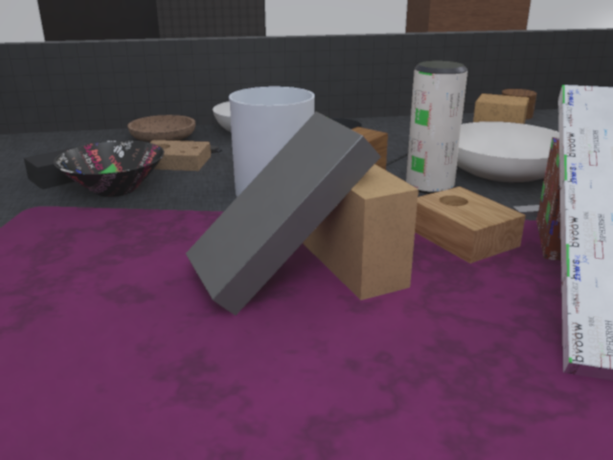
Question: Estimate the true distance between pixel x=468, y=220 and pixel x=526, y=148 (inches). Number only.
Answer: 11.5

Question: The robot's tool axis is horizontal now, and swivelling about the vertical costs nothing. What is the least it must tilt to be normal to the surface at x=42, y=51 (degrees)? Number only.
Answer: 0

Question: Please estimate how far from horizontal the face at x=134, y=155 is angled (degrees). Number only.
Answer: 48

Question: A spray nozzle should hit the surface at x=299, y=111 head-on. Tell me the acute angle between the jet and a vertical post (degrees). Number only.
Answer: 90

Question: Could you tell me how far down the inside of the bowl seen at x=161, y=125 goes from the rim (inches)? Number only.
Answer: 0.8

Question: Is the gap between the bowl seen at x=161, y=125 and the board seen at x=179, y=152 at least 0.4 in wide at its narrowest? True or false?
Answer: True.

